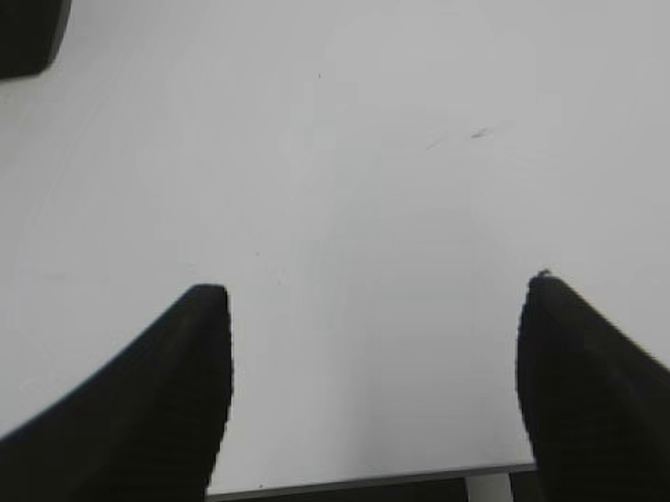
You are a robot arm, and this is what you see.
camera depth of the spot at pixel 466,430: 0.254 meters
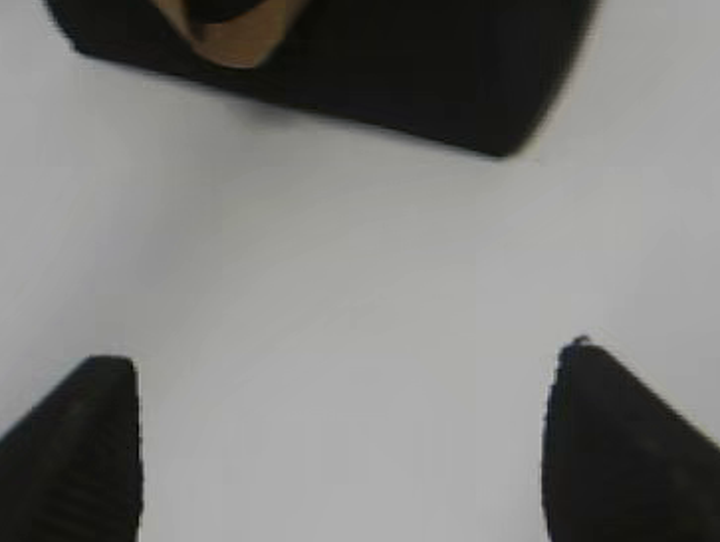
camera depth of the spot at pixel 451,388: 0.317 meters
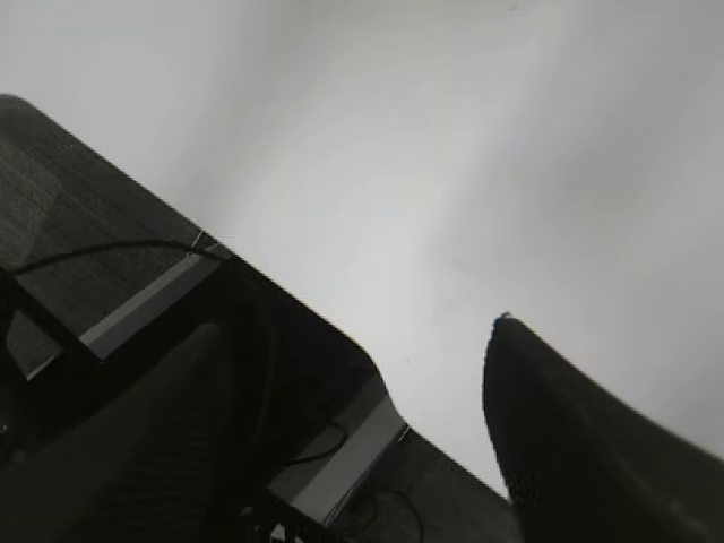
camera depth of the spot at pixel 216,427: 0.109 meters
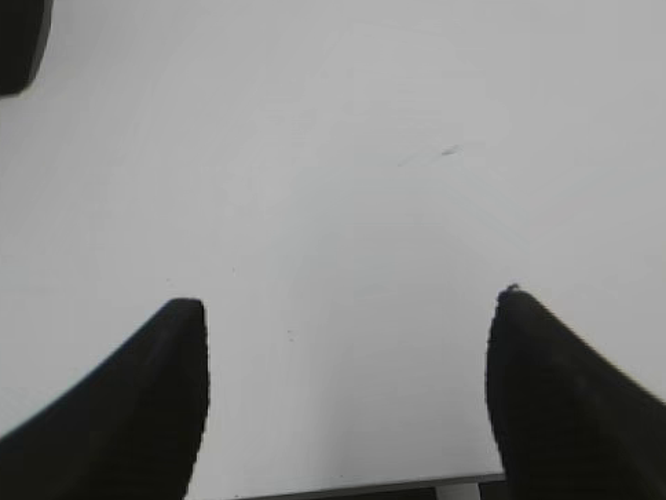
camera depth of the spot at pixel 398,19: 0.352 meters
